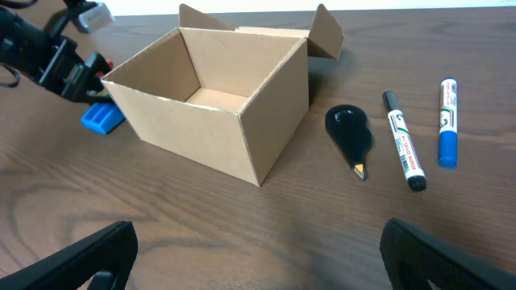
- gripper tip distance to the blue marker at (448, 84): 330 mm
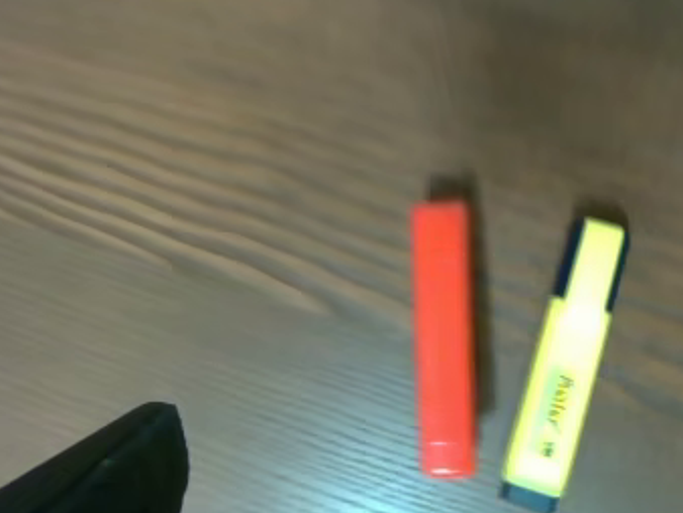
- gripper tip distance to the yellow marker barrel: 174 mm
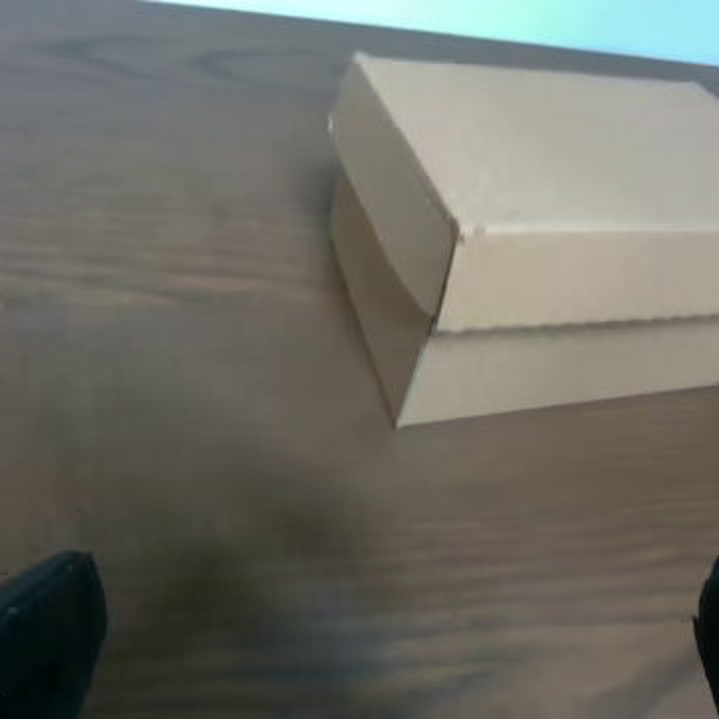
- gripper tip distance to the box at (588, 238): 156 mm
